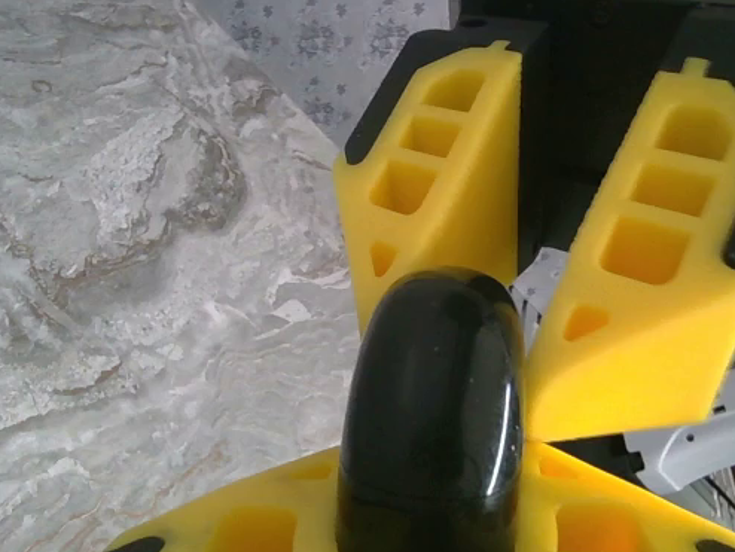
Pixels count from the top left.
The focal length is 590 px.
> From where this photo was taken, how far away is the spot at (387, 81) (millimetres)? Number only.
116
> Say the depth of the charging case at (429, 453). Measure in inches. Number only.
2.2
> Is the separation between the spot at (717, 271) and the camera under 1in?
No.
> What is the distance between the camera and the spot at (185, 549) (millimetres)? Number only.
63
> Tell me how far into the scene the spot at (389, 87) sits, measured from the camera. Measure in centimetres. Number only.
11.5
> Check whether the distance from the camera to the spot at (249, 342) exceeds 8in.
Yes.
